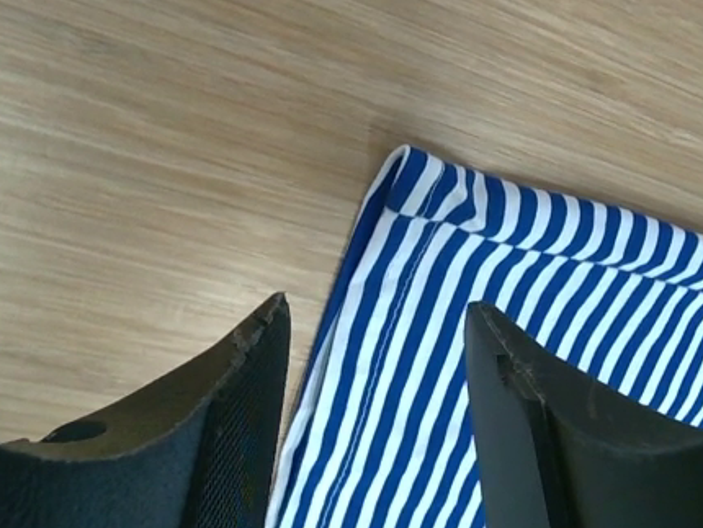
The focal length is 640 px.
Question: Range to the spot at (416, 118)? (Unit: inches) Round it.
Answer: It's 7 in away.

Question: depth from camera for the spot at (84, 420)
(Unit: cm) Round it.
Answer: It's about 8 cm away.

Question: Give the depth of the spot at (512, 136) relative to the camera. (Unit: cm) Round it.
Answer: Estimated at 18 cm.

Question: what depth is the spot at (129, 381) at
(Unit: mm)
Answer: Looks like 190 mm.

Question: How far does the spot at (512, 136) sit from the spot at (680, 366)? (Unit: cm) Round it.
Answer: Around 11 cm.

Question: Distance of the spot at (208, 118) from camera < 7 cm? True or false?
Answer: false

